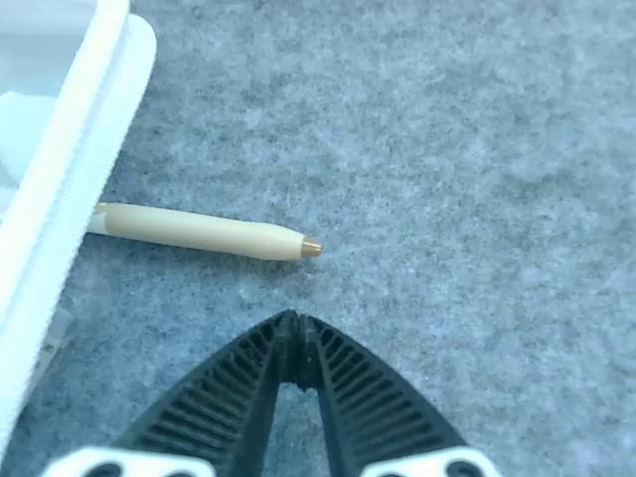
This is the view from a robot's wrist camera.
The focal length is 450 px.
Input: what is distance of the matt beige pen at (200, 231) to the camera
Use centimetres.
Output: about 13.9 centimetres
Input: what is distance of the spot at (384, 335) to the camera
Use centimetres.
Output: about 13.5 centimetres
Input: what is distance of the spot at (154, 386) to the camera
Use centimetres.
Output: about 13.4 centimetres
Input: what is distance of the spot at (462, 393) to the camera
Use centimetres.
Output: about 12.9 centimetres
Input: what is distance of the spot at (426, 139) to the camera
Use centimetres.
Output: about 15.2 centimetres
Input: what is distance of the spot at (384, 415) to the camera
Use centimetres.
Output: about 8.9 centimetres
